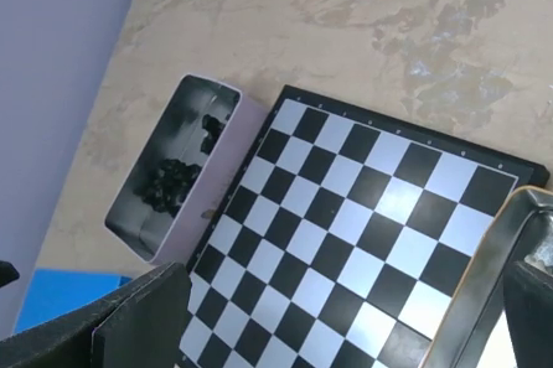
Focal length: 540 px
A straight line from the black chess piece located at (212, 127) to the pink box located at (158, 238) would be 13.6 cm long.
